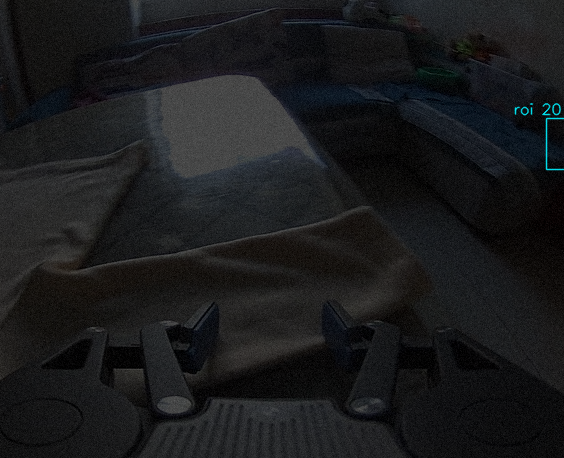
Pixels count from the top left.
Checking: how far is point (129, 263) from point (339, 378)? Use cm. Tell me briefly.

Going straight from point (129, 263) to point (339, 378) covers 14.3 centimetres.

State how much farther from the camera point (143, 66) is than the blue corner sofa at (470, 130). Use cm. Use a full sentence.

Taking the blue corner sofa at (470, 130) as the reference, point (143, 66) is farther away by 37.3 centimetres.

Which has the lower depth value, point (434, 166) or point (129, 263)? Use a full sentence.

Out of point (434, 166) and point (129, 263), closest to the camera is point (129, 263).

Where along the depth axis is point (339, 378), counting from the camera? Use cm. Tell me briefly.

Along the camera's viewing axis, point (339, 378) is 14.6 centimetres out.

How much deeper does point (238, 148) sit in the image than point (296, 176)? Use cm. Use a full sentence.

From the camera, point (238, 148) is more distant than point (296, 176) by 5.1 centimetres.

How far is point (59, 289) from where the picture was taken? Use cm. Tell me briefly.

From the lens, point (59, 289) is about 17.0 centimetres away.

